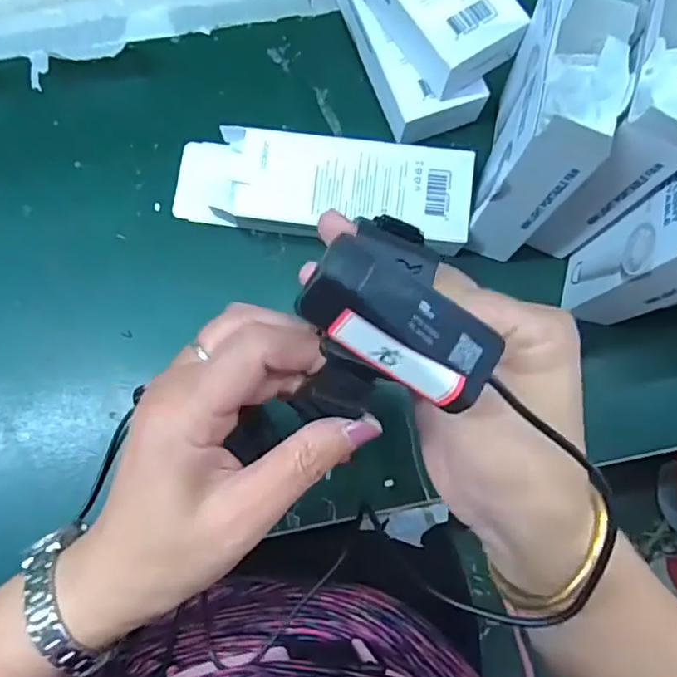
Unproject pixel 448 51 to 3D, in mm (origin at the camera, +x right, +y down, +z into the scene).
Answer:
(71, -185, 384)

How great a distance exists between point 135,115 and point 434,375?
0.362 m

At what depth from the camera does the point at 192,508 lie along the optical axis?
220mm

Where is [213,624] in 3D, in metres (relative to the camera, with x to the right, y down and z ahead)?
(-0.078, 0.178, 0.367)

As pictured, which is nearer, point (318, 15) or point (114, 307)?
point (114, 307)

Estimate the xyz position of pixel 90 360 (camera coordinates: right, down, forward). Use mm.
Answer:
(-177, 15, 416)

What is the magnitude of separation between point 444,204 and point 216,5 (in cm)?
25.1

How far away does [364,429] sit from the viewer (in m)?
0.232

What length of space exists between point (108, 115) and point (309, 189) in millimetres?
175

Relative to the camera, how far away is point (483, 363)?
7.99 inches

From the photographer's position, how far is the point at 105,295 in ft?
1.397

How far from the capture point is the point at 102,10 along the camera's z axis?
46.1cm

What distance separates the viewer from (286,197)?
1.329 feet

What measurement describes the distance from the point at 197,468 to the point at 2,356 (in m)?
0.270

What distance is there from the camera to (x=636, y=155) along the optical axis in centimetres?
30.8

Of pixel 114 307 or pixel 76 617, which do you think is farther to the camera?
pixel 114 307

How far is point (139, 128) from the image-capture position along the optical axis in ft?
1.462

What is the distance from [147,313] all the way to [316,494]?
176mm

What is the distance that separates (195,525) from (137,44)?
0.395 m

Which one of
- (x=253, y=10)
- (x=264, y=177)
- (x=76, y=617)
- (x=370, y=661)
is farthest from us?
(x=253, y=10)

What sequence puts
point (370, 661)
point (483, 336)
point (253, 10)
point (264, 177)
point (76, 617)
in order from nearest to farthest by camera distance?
point (483, 336) → point (76, 617) → point (370, 661) → point (264, 177) → point (253, 10)

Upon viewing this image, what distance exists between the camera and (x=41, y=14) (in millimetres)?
455
